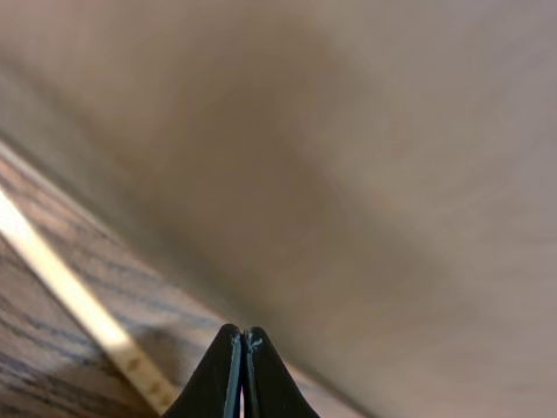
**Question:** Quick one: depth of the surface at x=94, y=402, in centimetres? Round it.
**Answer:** 10 centimetres

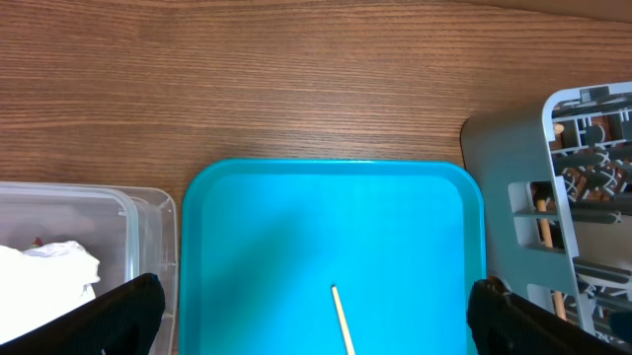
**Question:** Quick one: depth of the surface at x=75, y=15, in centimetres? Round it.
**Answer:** 30 centimetres

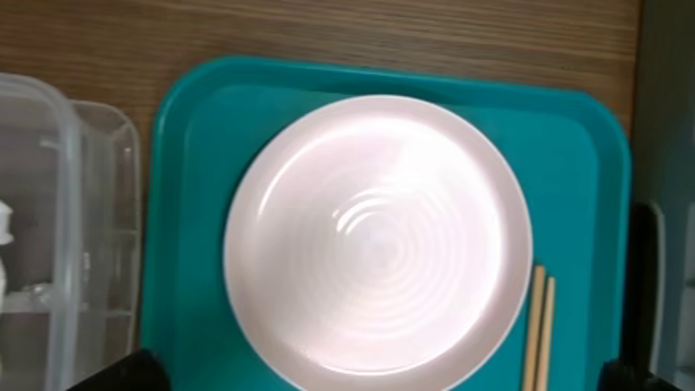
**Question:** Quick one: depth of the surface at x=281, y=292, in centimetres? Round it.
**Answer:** 31 centimetres

